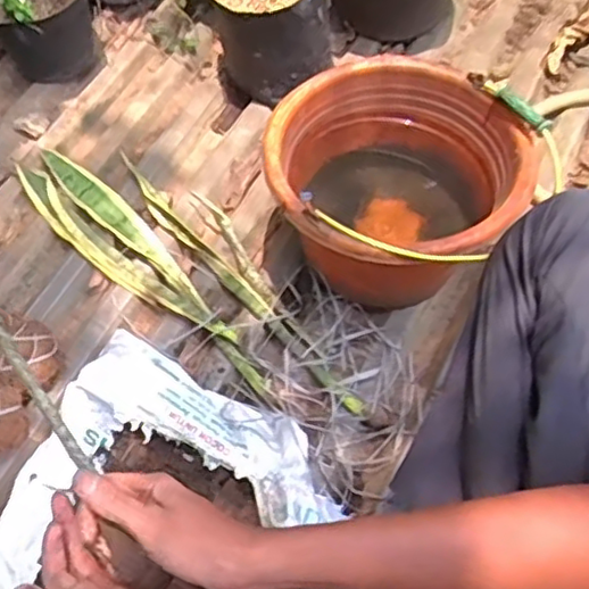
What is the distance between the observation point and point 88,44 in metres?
1.114

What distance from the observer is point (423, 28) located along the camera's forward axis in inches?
45.82

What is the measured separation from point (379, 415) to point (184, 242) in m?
0.333

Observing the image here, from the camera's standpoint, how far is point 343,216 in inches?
37.74

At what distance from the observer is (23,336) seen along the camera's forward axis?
80.1 cm

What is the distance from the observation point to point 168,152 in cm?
103.9

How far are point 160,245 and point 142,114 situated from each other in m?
0.261

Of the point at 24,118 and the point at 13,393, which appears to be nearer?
the point at 13,393

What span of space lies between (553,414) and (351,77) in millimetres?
477

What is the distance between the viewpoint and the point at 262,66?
3.296 feet

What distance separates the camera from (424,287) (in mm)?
855

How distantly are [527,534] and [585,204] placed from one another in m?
0.250

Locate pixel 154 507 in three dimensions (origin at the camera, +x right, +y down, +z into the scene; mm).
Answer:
(-91, 138, 455)

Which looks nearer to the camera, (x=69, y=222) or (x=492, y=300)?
(x=492, y=300)

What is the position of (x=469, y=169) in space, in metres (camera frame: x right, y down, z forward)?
(0.204, -0.145, 0.874)

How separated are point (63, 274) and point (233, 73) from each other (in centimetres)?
38.1

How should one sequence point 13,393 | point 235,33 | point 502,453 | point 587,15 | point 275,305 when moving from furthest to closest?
1. point 587,15
2. point 235,33
3. point 275,305
4. point 13,393
5. point 502,453

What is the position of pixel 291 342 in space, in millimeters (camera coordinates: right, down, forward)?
(-4, 57, 851)

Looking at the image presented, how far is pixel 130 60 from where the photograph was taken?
113.9 centimetres

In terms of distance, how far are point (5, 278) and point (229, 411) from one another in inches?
14.57

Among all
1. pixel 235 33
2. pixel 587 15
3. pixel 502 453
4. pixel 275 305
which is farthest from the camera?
pixel 587 15

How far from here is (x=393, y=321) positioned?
2.848ft
